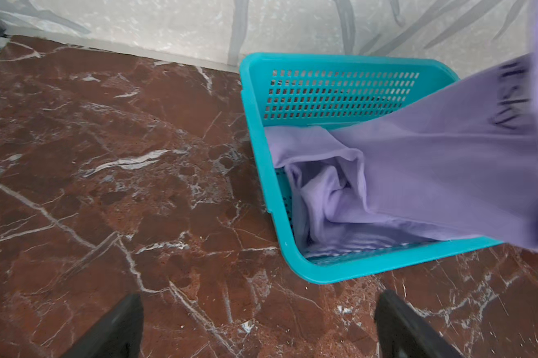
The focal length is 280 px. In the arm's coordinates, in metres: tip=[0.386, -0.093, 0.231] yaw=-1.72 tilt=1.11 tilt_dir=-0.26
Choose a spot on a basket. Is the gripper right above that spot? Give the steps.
Basket: pixel (331, 91)
Going straight down, the gripper lands at: (209, 348)
Gap right in the picture: about 0.148 m
Gap up in the picture: about 0.299 m
Picture right, in the arm's axes = (cos(yaw), sin(yaw)) = (cos(-1.72), sin(-1.72)) = (-0.149, -0.989)
Picture up, in the arm's axes = (-sin(yaw), cos(yaw)) = (0.989, -0.149)
Move = gap right * picture right + gap up * picture up = 0.148 * (-0.149, -0.989) + 0.299 * (0.989, -0.149) = (0.274, -0.191) m
Goal = tip + move = (0.386, -0.093) + (0.274, -0.191) = (0.660, -0.284) m
Distance to move = sqrt(0.274^2 + (-0.191)^2) = 0.334 m
Lined up (within 0.02 m)? 0.334 >= 0.02, so no
